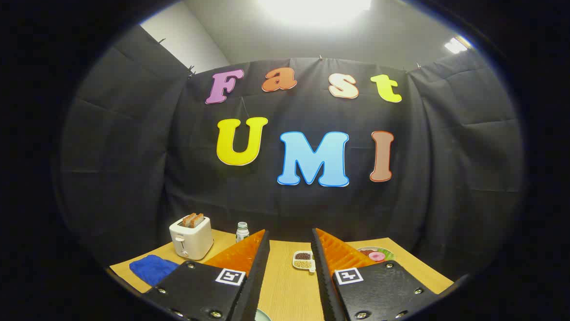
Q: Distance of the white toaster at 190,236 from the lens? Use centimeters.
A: Roughly 40.8 centimeters from the viewpoint.
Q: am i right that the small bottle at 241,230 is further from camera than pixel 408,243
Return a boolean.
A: false
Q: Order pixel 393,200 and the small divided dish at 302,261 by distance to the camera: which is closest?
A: The nearer one is the small divided dish at 302,261.
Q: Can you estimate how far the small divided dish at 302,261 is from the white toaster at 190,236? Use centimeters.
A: It's about 43.3 centimeters.
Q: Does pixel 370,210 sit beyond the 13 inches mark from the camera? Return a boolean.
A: true
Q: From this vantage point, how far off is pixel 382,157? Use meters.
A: Its depth is about 0.665 meters.
